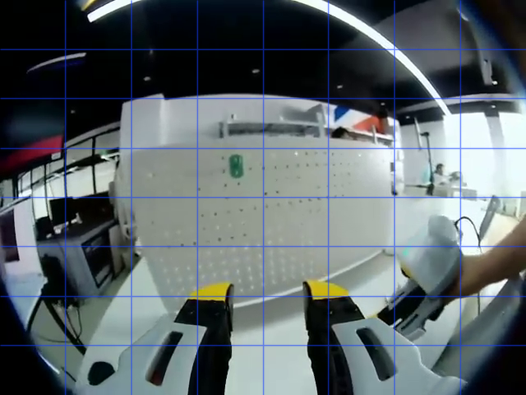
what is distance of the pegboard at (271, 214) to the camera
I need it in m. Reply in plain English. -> 0.36 m from the camera.
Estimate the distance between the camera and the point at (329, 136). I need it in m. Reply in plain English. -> Close to 2.85 m.
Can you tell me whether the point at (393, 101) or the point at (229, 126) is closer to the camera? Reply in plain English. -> It looks like the point at (229, 126) is nearer.
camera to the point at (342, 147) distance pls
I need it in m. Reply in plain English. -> 0.40 m.
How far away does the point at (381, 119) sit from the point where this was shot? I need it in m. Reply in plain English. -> That's 3.72 m.
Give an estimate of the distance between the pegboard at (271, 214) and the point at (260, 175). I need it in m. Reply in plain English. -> That's roughly 0.08 m.
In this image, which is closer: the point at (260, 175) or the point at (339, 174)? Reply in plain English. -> The nearer one is the point at (260, 175).
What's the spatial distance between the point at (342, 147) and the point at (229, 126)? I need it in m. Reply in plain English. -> About 2.13 m apart.
